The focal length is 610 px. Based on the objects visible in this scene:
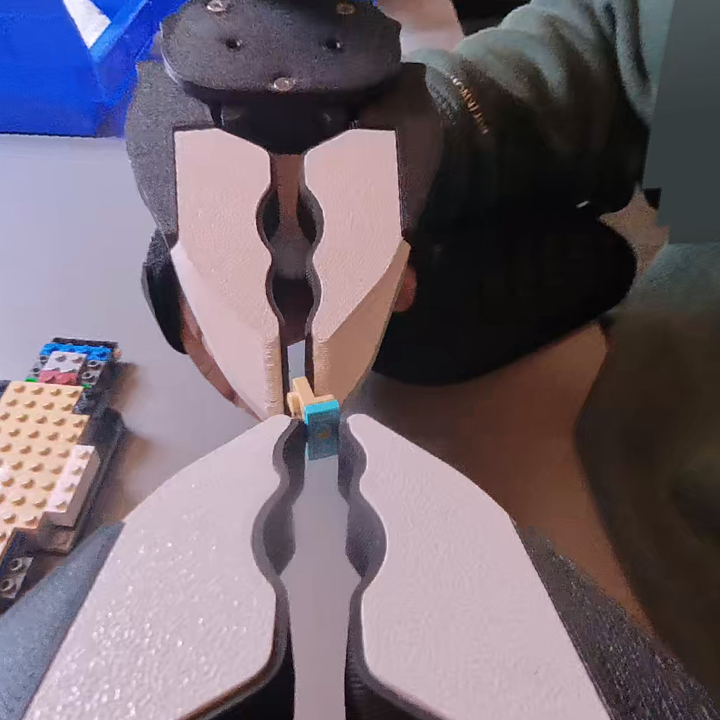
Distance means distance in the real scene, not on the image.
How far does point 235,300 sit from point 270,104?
0.073 meters

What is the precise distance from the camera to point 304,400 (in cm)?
14.0

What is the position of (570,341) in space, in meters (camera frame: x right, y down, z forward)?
(0.108, -0.005, 0.333)

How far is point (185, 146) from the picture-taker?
0.599 feet

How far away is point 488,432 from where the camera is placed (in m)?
0.282

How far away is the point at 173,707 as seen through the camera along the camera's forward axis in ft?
0.198

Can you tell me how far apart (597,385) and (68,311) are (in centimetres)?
27.2

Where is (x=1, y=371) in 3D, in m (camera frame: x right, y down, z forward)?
(-0.177, 0.008, 0.290)

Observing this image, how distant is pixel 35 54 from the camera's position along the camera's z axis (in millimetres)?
432

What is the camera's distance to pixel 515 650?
0.232 ft

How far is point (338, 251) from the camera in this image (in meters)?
0.165

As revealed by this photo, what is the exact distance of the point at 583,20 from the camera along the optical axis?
0.375 m

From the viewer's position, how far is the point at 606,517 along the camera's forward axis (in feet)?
0.817

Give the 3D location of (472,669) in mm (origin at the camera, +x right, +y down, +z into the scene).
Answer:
(13, 37, 68)
